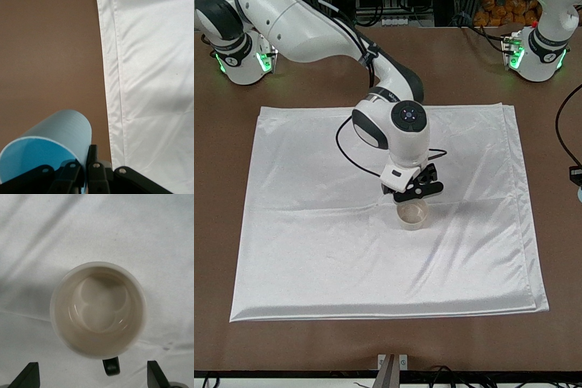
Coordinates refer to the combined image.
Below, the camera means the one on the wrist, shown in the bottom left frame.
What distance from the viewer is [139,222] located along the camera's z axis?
25.4 centimetres

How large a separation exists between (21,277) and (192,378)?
28.5 cm

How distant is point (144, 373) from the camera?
0.835 feet

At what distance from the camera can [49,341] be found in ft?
0.87

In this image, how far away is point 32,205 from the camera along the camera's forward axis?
26.4cm

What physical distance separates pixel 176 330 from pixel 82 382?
15.4 cm

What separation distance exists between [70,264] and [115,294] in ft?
0.25

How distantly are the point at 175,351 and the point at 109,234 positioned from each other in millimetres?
188

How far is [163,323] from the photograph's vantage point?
253 mm

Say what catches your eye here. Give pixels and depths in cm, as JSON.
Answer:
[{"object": "mug", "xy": [98, 307], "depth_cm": 25.2}]

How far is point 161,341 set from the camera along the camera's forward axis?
0.25m

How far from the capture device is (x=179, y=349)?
25.2 cm

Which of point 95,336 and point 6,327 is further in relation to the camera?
point 6,327

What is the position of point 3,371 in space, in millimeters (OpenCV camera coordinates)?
(-137, 119, 271)

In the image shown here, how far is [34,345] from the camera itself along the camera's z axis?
267 mm

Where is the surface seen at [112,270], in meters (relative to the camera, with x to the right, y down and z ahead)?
(0.022, -0.029, 0.255)
